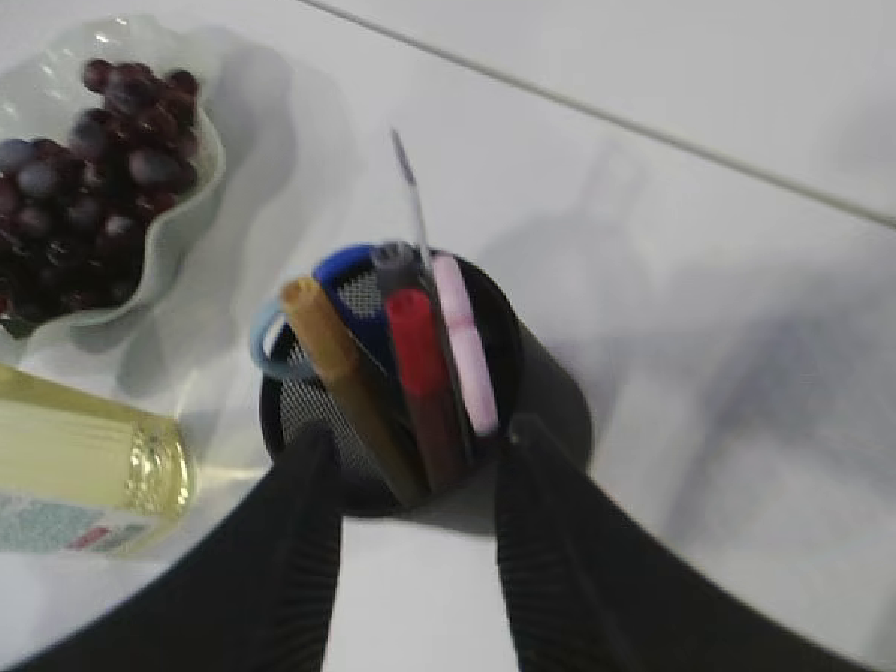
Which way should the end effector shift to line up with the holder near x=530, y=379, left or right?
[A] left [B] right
B
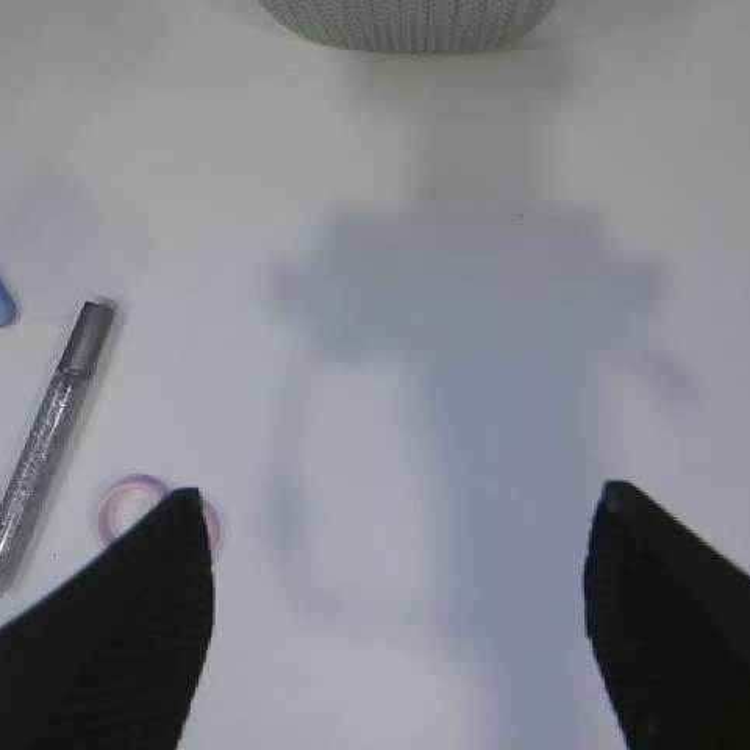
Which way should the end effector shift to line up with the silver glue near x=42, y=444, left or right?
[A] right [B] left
B
